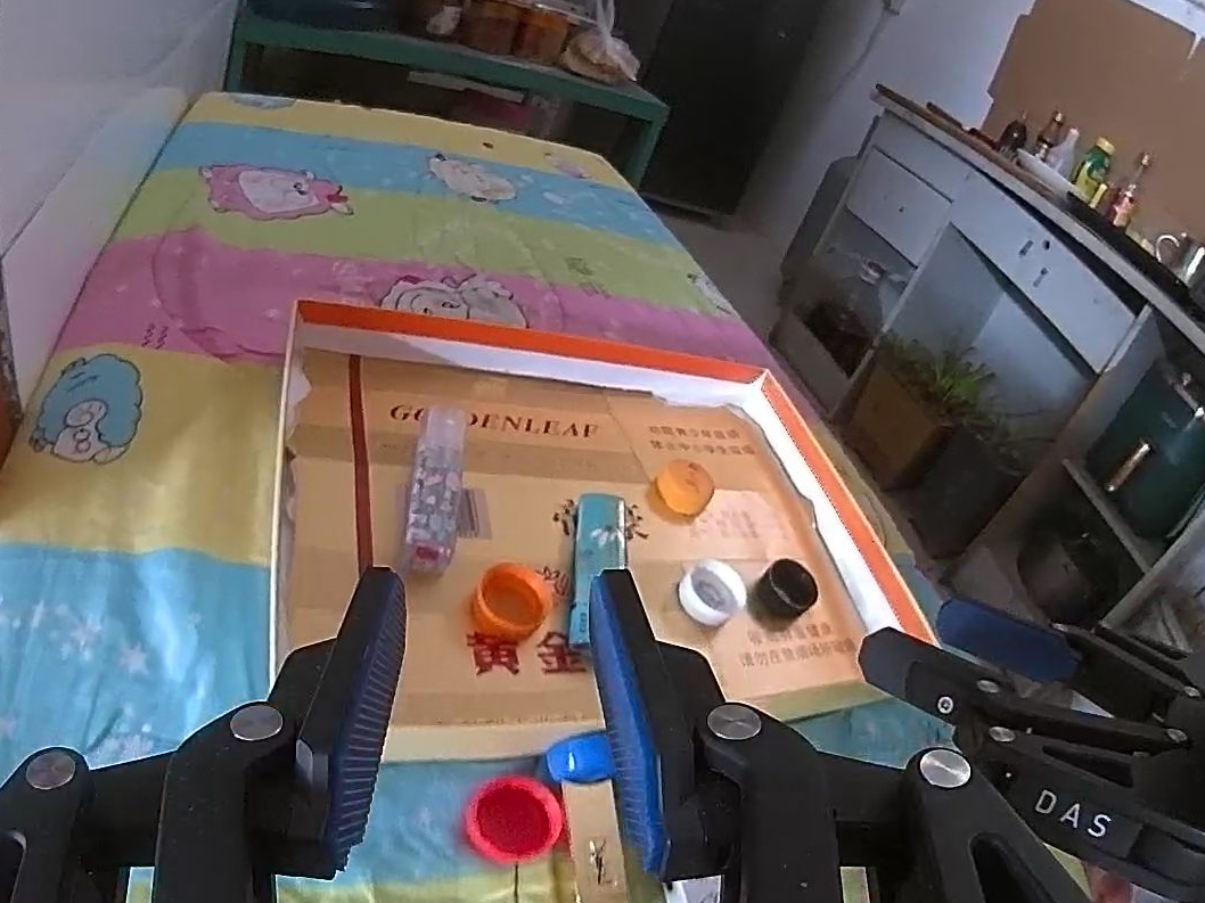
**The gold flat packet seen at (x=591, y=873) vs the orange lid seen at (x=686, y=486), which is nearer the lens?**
Pretty sure it's the gold flat packet.

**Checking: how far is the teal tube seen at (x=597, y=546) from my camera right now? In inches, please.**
11.8 inches or so.

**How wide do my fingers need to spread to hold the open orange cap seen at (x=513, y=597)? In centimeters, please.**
The open orange cap seen at (x=513, y=597): about 3.2 centimeters.

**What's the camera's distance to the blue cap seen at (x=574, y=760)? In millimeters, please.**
Close to 210 millimeters.

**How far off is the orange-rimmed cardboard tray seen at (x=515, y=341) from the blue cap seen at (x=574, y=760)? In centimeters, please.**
I get 23.5 centimeters.

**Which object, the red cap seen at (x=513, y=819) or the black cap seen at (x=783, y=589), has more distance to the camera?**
The farther one is the black cap.

